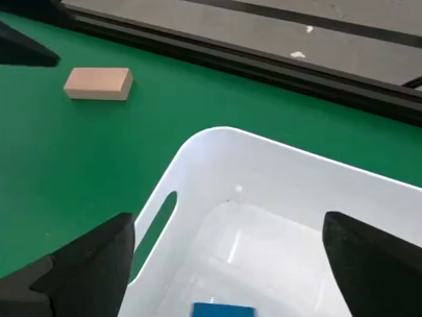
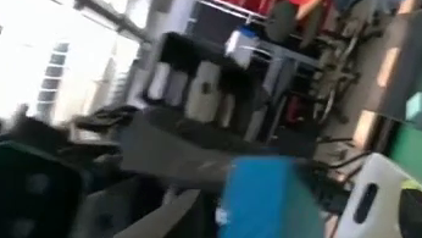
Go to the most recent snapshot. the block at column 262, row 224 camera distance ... 4in
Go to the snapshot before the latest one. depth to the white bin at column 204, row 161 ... 8in
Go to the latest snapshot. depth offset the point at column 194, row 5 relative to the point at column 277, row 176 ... 158in
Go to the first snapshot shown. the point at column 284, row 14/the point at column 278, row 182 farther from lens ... the point at column 284, row 14
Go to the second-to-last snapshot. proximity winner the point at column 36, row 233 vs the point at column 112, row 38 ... the point at column 36, row 233
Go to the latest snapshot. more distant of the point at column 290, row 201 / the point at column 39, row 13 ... the point at column 39, row 13
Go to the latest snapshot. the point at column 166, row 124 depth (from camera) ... 7in
